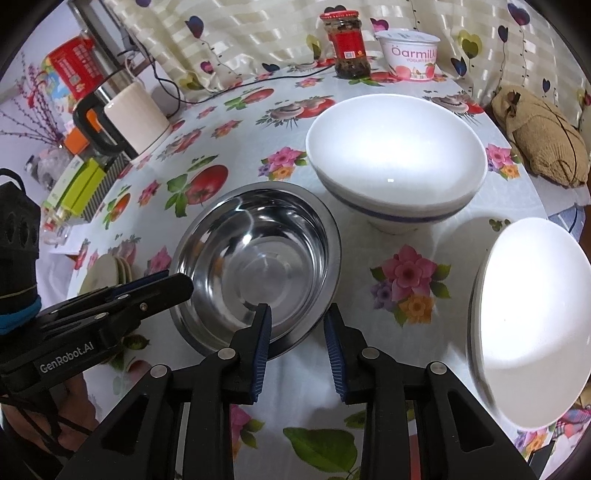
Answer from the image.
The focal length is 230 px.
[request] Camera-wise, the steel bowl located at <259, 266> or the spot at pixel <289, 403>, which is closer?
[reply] spot at pixel <289, 403>
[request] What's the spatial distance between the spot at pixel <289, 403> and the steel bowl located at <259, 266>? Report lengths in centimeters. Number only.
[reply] 10.3
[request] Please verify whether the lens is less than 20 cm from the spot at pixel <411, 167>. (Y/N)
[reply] Y
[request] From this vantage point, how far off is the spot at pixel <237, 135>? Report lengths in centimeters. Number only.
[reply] 29.9
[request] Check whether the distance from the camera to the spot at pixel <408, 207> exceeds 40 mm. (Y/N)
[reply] Y
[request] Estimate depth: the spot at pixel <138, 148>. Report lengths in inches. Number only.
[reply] 15.6
